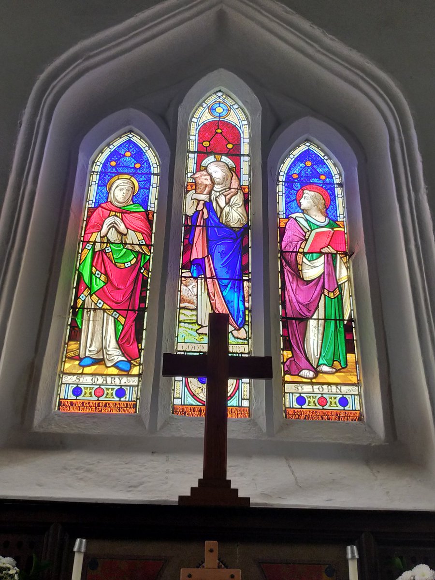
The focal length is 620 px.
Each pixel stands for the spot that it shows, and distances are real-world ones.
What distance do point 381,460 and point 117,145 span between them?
328cm

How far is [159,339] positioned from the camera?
416 centimetres

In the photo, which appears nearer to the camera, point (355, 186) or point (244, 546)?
point (244, 546)

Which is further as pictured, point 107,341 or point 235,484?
point 107,341

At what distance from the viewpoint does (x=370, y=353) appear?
4.25 metres

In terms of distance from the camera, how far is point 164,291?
4352 mm

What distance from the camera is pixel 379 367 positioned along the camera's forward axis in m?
4.13

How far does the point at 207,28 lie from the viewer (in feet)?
17.4

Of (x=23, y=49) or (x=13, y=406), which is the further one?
(x=23, y=49)

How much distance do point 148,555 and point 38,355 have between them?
1617 millimetres

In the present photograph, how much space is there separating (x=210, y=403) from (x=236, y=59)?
11.5 feet

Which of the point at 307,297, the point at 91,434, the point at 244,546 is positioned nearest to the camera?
the point at 244,546

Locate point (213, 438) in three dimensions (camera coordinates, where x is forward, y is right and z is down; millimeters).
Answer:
(2967, -20, 710)

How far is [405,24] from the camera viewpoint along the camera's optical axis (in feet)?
16.3

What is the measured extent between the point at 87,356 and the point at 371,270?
211cm

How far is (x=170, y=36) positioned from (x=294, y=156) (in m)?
1.43

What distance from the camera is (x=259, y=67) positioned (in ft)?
17.6

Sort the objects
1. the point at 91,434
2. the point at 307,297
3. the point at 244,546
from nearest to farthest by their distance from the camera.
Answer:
the point at 244,546, the point at 91,434, the point at 307,297

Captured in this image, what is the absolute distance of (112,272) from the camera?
457cm

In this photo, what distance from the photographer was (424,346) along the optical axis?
380cm

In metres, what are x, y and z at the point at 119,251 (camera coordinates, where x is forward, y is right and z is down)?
(4.67, -0.74, -0.29)

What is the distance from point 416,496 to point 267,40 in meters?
3.73

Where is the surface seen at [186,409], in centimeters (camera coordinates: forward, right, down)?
(402, -20, 77)
